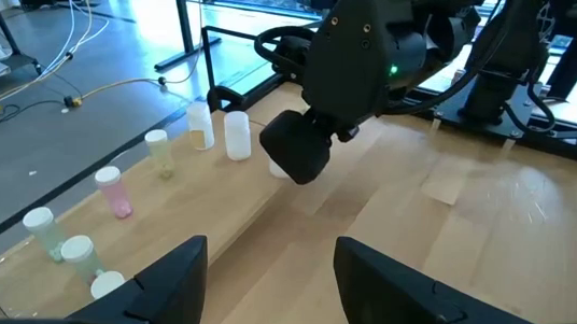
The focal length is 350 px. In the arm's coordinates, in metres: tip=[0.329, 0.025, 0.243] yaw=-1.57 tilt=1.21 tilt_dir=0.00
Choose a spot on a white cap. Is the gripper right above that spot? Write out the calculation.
White cap: at (110, 278)
Where the gripper would land: below the image
Gap right in the image ≈ -0.116 m
Gap up in the image ≈ 0.101 m
Image right, in the arm's axes = (cos(yaw), sin(yaw)) = (cos(-1.57), sin(-1.57)) = (0.001, -1.000)
Image up, in the arm's axes = (-sin(yaw), cos(yaw)) = (1.000, 0.001)
Move = gap right · image right + gap up · image up = -0.116 · (0.001, -1.000) + 0.101 · (1.000, 0.001) = (0.101, 0.116) m
Goal = tip + move = (0.329, 0.025) + (0.101, 0.116) = (0.430, 0.141) m
Length of the move = √(0.101² + 0.116²) = 0.154 m
Lined up (within 0.02 m)? 0.154 ≥ 0.02, so no
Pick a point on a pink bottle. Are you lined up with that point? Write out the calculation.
Pink bottle: at (108, 177)
Where the gripper would land: below the image
Gap right in the image ≈ -0.155 m
Gap up in the image ≈ 0.233 m
Image right, in the arm's axes = (cos(yaw), sin(yaw)) = (cos(-1.57), sin(-1.57)) = (0.001, -1.000)
Image up, in the arm's axes = (-sin(yaw), cos(yaw)) = (1.000, 0.001)
Move = gap right · image right + gap up · image up = -0.155 · (0.001, -1.000) + 0.233 · (1.000, 0.001) = (0.233, 0.155) m
Goal = tip + move = (0.329, 0.025) + (0.233, 0.155) = (0.562, 0.180) m
Length of the move = √(0.233² + 0.155²) = 0.280 m
Lined up (within 0.02 m)? 0.280 ≥ 0.02, so no
